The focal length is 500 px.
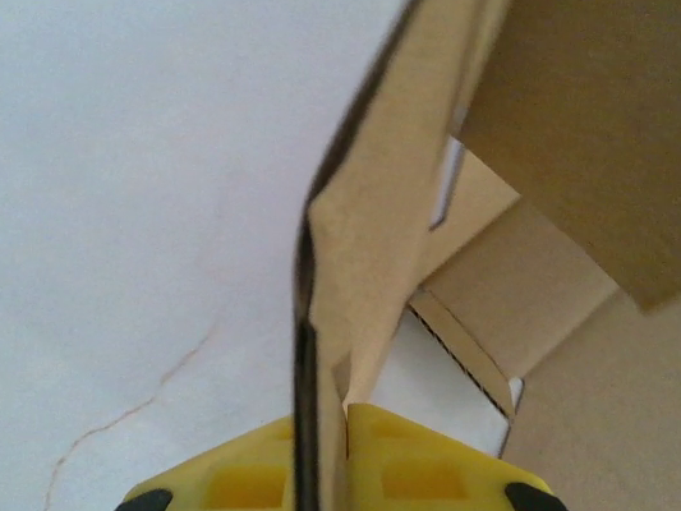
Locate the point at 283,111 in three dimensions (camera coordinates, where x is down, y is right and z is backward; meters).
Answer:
(-0.063, -0.025, -0.219)

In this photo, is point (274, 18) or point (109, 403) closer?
point (109, 403)

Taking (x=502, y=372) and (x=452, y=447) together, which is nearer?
(x=452, y=447)

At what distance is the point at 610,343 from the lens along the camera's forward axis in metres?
0.189

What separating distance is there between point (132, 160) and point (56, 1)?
0.101 m

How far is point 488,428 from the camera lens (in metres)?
0.181

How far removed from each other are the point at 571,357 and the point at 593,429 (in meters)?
0.026

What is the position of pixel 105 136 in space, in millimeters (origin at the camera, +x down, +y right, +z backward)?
(-53, -103, -217)

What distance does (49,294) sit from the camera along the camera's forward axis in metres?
0.196

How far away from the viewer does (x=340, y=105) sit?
220 millimetres

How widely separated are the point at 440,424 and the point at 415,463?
0.116 m

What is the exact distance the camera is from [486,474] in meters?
0.067

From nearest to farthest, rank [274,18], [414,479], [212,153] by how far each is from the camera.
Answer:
[414,479] < [212,153] < [274,18]

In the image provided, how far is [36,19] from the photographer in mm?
236

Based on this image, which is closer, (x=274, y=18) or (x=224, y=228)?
(x=224, y=228)

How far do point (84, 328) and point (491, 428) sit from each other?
0.514 ft

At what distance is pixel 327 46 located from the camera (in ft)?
0.752

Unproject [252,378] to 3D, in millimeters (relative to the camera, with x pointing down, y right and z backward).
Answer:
(46, -33, -186)

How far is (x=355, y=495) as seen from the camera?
6.3cm

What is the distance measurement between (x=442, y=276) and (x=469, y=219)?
0.025 m

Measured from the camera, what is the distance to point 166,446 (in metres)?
0.180

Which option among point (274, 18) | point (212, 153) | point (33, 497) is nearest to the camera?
point (33, 497)

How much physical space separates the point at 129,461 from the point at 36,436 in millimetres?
37
